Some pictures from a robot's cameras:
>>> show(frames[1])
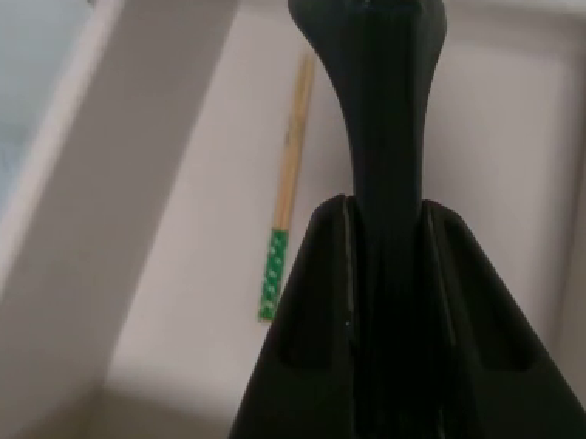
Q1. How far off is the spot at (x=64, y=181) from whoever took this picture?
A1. 31.4 cm

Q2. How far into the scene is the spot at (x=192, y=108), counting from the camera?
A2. 43.3 cm

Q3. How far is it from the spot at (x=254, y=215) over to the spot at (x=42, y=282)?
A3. 16.1 cm

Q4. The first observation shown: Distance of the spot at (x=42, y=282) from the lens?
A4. 31.6 cm

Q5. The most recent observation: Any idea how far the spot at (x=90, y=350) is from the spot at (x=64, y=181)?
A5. 13.2 cm

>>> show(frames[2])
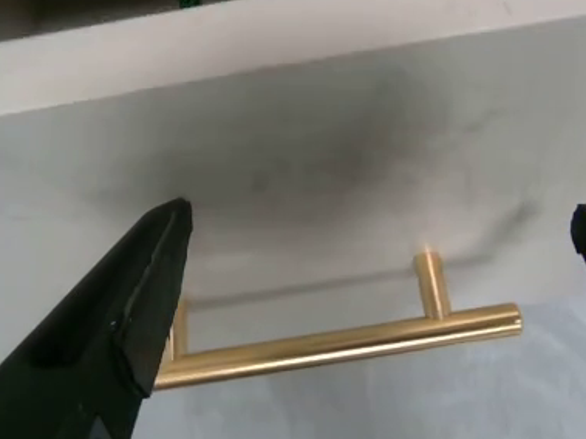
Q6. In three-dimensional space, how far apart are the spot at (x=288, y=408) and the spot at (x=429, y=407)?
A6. 17.1 cm

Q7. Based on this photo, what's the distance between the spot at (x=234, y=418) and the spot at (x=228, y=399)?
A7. 2.4 cm

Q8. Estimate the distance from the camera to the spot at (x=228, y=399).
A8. 64.5 cm

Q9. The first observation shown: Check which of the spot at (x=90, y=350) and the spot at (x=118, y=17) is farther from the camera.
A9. the spot at (x=90, y=350)

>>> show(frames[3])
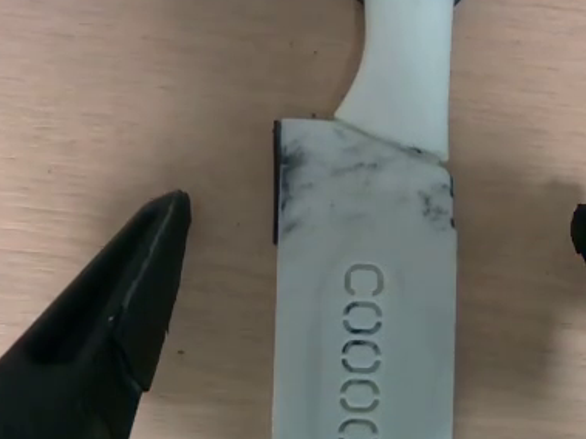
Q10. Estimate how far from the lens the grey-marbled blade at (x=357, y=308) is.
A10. 11.3 cm

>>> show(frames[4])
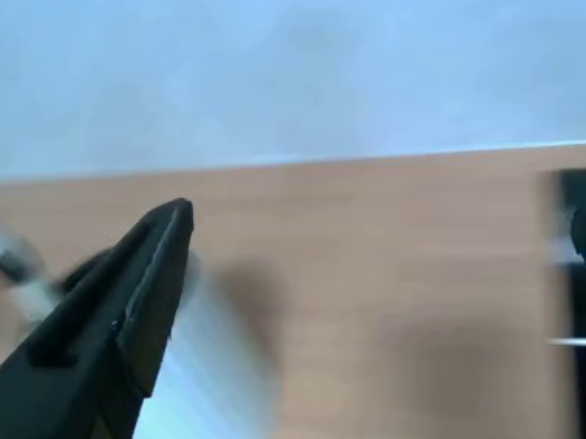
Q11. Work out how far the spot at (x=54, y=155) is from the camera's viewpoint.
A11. 106.9 cm

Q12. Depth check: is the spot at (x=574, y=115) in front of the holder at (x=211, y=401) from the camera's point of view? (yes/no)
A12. no

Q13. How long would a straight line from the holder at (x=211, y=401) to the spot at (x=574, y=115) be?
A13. 60.4 cm

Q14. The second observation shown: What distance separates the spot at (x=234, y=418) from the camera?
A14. 63.4 cm

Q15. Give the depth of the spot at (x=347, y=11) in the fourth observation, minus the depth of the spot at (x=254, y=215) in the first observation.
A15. 26.8 cm

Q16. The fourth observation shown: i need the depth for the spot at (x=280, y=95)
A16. 80.7 cm

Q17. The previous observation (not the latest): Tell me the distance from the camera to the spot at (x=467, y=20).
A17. 13.8 cm

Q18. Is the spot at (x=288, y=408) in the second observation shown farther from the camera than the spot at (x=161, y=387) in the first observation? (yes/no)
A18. yes

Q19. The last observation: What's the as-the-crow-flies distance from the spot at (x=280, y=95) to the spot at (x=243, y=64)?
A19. 7.2 cm

